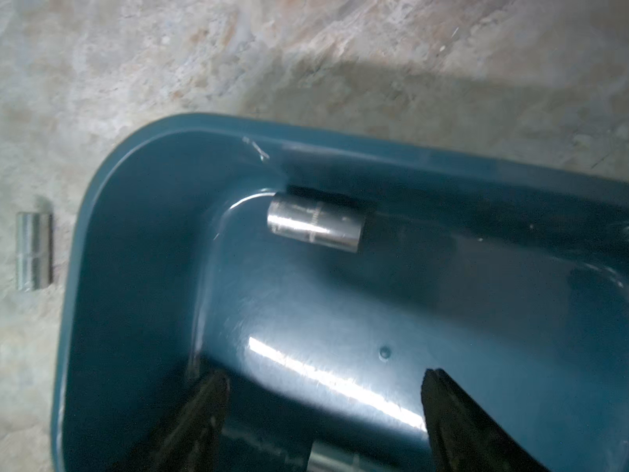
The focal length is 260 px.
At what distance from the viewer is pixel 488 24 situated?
0.120m

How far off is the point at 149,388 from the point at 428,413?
0.136 m

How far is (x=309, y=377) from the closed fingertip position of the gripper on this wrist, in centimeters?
5.6

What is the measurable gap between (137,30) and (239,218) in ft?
0.380

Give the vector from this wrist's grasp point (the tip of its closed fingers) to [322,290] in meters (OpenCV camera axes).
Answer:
(0.003, -0.023, 0.045)

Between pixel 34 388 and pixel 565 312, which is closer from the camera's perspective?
pixel 565 312

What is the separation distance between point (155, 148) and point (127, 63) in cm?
9.9

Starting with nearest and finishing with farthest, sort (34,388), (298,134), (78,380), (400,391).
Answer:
(298,134)
(78,380)
(400,391)
(34,388)

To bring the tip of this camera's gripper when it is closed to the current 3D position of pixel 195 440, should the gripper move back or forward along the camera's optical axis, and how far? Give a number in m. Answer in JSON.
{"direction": "back", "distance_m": 0.022}

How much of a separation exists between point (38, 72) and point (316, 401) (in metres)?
0.246

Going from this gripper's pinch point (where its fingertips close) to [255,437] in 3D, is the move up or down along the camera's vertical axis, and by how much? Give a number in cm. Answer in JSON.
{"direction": "down", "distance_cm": 5.7}

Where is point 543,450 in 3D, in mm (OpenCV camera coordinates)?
(109, 95, 125)

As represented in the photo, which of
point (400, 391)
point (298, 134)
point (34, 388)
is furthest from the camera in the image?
point (34, 388)

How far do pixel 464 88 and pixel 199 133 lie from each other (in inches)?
4.72

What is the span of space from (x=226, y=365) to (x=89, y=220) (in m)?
0.099

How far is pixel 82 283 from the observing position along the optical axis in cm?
10.4

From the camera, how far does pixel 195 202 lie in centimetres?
13.5

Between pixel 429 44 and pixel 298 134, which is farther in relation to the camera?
pixel 429 44

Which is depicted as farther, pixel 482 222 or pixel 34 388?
pixel 34 388

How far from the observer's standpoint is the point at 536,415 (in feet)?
0.411

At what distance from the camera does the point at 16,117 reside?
168 mm

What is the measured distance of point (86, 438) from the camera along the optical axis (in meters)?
0.120

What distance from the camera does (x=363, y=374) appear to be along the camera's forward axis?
0.141 metres

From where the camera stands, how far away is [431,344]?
13.3 centimetres

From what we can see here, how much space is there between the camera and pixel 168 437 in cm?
6.6

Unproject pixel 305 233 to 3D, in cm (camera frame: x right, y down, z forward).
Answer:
(-0.4, -0.1, 12.9)

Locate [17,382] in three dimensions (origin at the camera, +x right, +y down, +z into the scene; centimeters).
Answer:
(-20.3, 9.4, 18.6)
